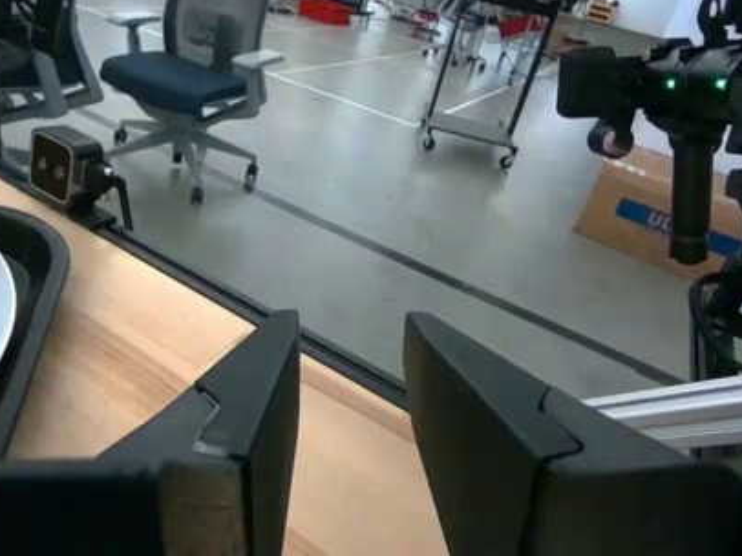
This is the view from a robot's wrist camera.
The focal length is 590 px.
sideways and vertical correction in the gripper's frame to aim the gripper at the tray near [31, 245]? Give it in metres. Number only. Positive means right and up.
[-0.17, -0.07]
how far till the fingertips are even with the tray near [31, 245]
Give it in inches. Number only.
9
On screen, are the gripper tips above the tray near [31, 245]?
no
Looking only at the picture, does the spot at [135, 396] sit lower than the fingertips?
yes
